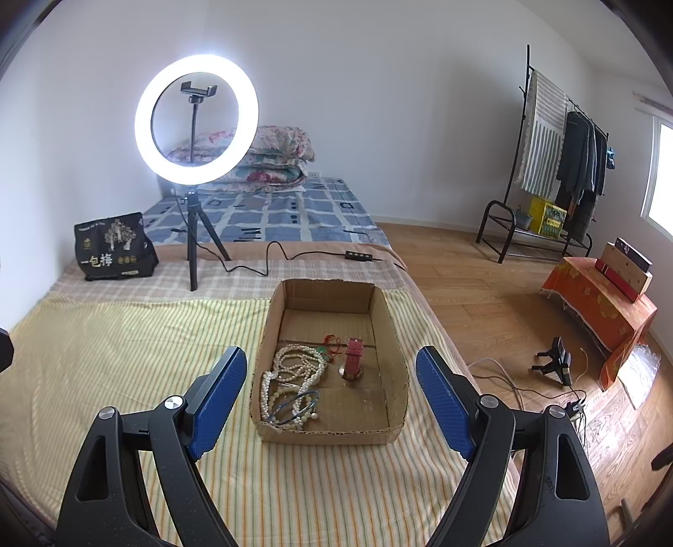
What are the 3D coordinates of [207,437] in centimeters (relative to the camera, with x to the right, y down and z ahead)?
(-4.1, 5.2, 6.6)

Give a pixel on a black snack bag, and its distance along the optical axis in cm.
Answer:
(112, 248), 44.9 cm

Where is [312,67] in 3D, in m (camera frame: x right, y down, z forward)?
(-0.119, -1.331, 1.219)

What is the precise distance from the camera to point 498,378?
0.729 meters

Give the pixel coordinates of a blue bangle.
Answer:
(295, 406)

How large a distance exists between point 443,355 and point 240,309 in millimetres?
362

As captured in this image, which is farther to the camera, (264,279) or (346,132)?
(346,132)

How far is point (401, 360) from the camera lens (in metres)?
0.308

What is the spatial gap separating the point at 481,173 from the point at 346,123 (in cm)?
113.3

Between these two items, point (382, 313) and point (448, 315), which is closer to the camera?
point (382, 313)

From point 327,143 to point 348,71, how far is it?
53.0 cm

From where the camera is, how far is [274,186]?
1.184 metres

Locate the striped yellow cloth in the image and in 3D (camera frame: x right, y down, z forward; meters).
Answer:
[126,345], at (-0.351, 0.113, 0.332)

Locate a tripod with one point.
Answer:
[194, 122]

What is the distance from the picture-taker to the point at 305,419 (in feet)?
0.913

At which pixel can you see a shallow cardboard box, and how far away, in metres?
[389, 324], 0.365 metres

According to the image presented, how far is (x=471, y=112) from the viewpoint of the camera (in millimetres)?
1411

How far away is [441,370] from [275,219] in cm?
87.7

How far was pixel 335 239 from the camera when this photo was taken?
782 mm

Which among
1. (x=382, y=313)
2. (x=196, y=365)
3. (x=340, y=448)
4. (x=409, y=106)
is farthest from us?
(x=409, y=106)

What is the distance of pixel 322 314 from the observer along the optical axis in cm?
45.1

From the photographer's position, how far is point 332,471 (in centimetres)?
23.1

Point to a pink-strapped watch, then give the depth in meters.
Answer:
(353, 360), 0.313 meters
